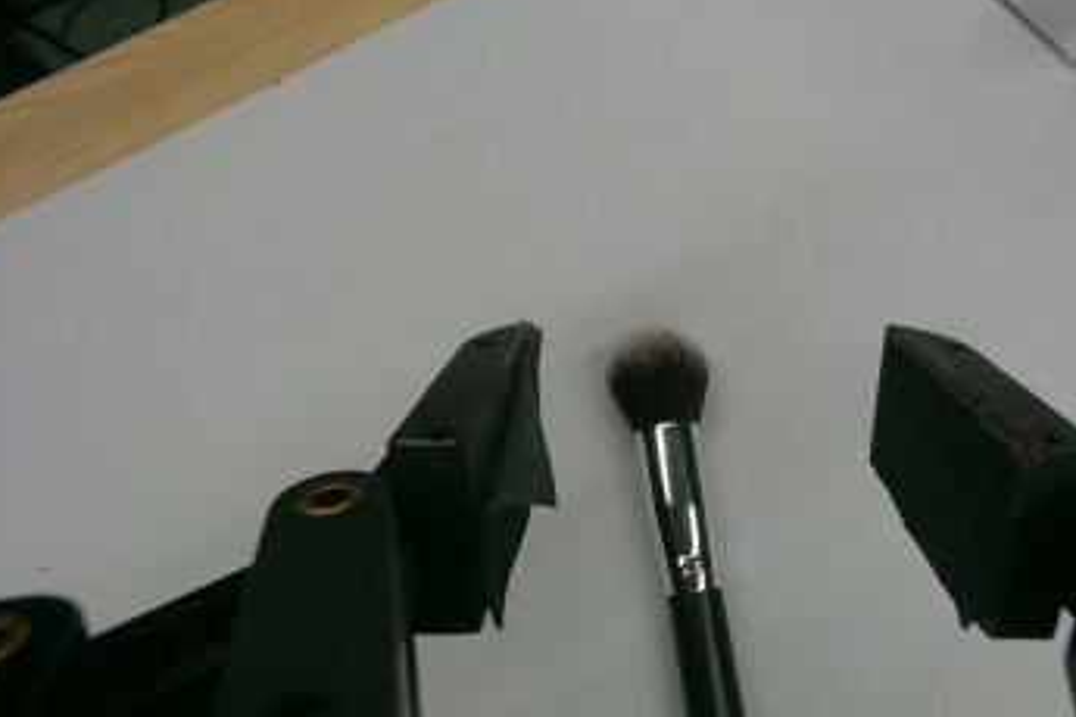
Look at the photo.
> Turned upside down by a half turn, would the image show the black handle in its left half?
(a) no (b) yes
(b)
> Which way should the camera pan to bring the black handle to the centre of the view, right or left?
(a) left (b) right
(b)
